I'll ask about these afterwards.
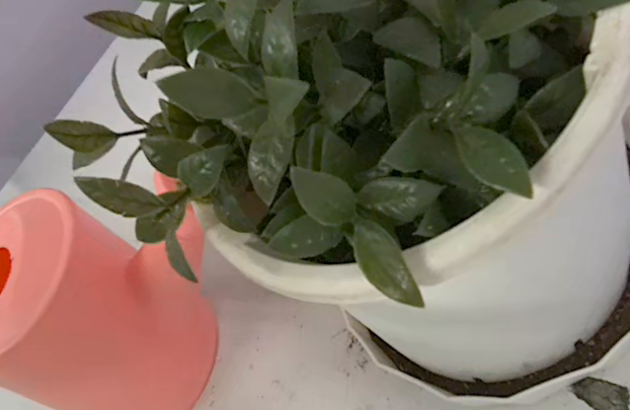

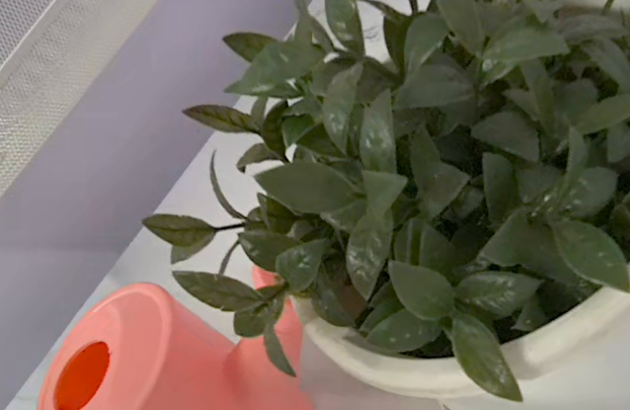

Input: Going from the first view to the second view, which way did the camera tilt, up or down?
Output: up
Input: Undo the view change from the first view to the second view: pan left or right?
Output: right
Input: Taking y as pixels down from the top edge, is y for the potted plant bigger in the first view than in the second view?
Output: no
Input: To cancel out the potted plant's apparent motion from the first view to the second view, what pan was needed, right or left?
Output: right
